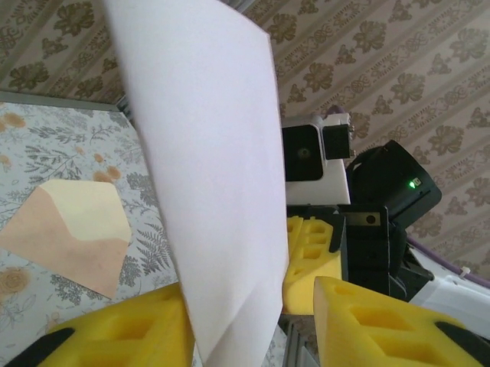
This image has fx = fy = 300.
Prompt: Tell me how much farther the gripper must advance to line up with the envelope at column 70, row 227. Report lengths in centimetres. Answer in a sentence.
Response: The axial distance from the jaws to the envelope at column 70, row 227 is 28.9 centimetres.

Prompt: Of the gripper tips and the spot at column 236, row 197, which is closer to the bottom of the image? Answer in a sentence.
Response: The gripper tips are closer to the bottom edge than the spot at column 236, row 197.

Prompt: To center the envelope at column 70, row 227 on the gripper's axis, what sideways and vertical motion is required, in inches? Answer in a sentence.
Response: To line the gripper up with the envelope at column 70, row 227 in its own frame, it should move 10.2 inches left and 6.8 inches down.

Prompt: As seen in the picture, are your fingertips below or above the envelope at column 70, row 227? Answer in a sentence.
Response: In the picture, the fingertips are below the envelope at column 70, row 227.

